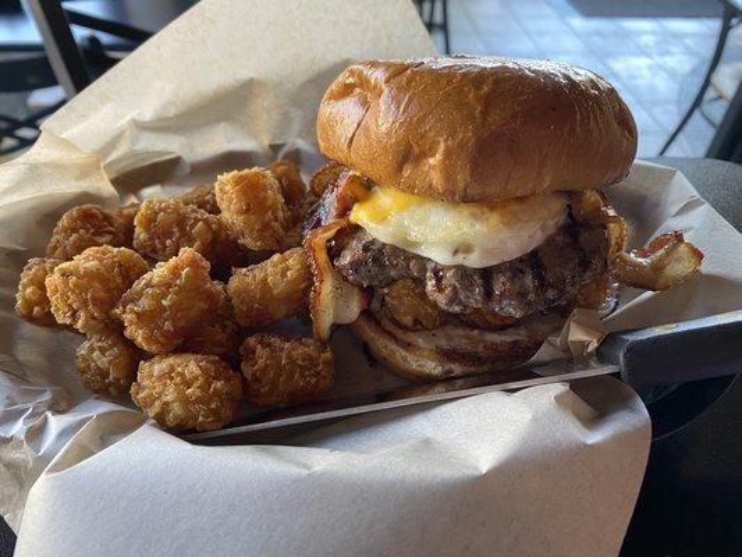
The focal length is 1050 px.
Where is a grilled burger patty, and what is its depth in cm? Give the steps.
Position in the image: (493, 281)
Edges: (334, 265), (604, 270)
Span in pixels = sqrt((604 - 334)^2 + (270 - 265)^2) = 270 px
Real span: about 9.8 cm
Depth = focal length * real span / span in pixels = 1050 * 9.8 / 270 = 38.1 cm
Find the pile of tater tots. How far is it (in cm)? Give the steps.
Position in the image: (185, 297)
Edges: (18, 297), (305, 297)
Span in pixels = 305 - 18 = 287 px
Real span: about 10.7 cm
Depth = focal length * real span / span in pixels = 1050 * 10.7 / 287 = 39.1 cm
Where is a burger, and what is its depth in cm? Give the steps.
Position in the image: (471, 210)
Edges: (304, 241), (627, 171)
Span in pixels = sqrt((627 - 304)^2 + (241 - 171)^2) = 330 px
Real span: about 11.9 cm
Depth = focal length * real span / span in pixels = 1050 * 11.9 / 330 = 37.9 cm
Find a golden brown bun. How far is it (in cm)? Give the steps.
Position in the image: (476, 127)
Edges: (318, 119), (635, 135)
Span in pixels = sqrt((635 - 318)^2 + (135 - 119)^2) = 317 px
Real span: about 11.0 cm
Depth = focal length * real span / span in pixels = 1050 * 11.0 / 317 = 36.4 cm
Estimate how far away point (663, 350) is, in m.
0.326
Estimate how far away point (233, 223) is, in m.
0.428
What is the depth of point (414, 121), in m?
0.361
